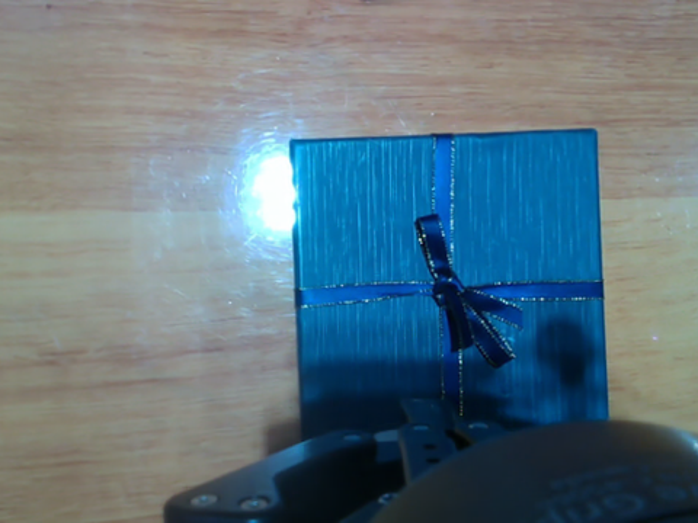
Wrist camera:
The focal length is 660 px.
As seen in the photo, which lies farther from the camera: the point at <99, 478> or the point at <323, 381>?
point at <99, 478>

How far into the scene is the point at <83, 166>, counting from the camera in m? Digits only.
0.382

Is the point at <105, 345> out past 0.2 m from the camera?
yes

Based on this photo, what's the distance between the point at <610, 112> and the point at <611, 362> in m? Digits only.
0.152

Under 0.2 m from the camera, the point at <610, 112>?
no

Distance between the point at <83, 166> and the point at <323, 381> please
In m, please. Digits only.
0.196

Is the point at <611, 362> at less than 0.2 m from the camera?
no

